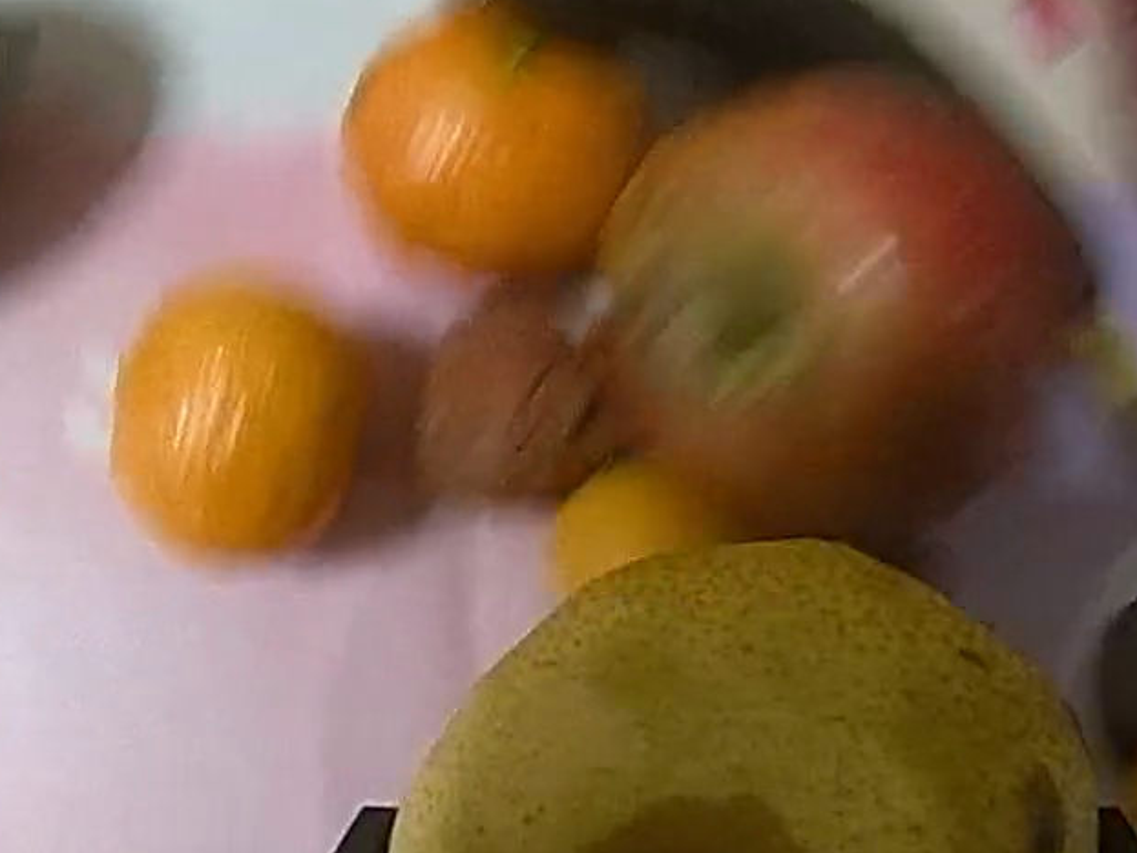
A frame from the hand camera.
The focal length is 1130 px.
the big red apple grip opening:
63 millimeters.
the big red apple distance from viewpoint:
130 millimeters.
